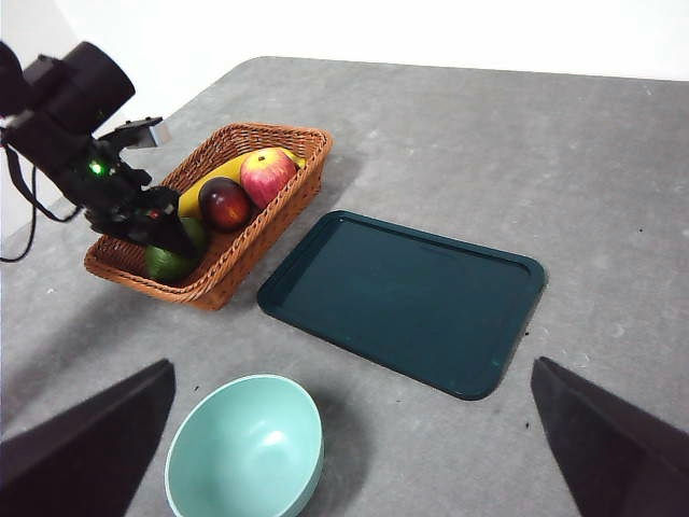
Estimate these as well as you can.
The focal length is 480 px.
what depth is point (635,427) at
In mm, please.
Roughly 85mm

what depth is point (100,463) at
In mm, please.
Roughly 93mm

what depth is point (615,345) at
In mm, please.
Roughly 411mm

